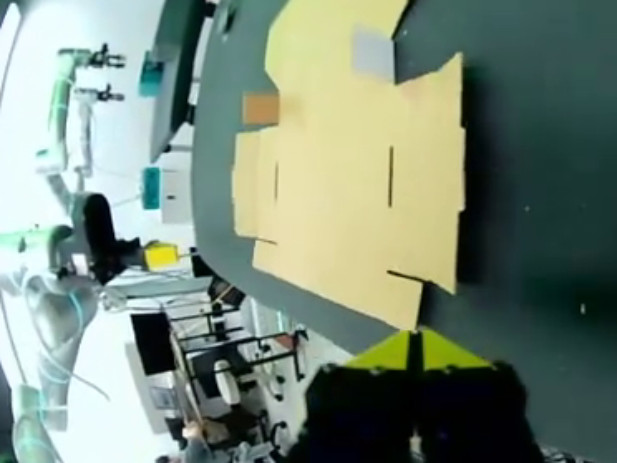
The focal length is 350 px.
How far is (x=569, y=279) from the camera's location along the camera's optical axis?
0.14 meters

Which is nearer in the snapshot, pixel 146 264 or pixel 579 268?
pixel 579 268

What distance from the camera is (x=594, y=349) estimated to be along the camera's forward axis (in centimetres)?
12.7

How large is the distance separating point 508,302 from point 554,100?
0.12m

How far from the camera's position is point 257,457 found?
2.33 m

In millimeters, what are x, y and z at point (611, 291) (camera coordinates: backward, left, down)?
(-119, -142, 34)

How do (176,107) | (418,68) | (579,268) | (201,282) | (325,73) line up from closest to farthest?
(579,268) → (418,68) → (325,73) → (176,107) → (201,282)

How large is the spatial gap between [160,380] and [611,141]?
376.3 cm

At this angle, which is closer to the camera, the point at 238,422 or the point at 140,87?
the point at 140,87

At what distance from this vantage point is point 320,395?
0.07 m

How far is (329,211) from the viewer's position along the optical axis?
31.8 centimetres

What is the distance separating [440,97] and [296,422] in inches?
105.07

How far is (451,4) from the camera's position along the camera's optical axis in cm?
18.7

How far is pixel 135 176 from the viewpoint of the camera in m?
2.88

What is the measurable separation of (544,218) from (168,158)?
306.6cm

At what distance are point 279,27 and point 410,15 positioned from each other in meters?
0.24

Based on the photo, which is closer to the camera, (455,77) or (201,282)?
(455,77)

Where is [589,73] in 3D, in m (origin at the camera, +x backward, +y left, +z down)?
(-0.118, -0.136, -0.079)

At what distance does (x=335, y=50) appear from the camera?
0.987 feet

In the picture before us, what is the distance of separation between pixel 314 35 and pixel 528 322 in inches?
13.27

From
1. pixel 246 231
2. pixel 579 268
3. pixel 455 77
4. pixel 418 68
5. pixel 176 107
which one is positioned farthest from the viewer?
pixel 176 107

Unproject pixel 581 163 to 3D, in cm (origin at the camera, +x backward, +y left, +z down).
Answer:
(-12.9, -13.2, -3.2)

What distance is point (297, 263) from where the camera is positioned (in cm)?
37.1
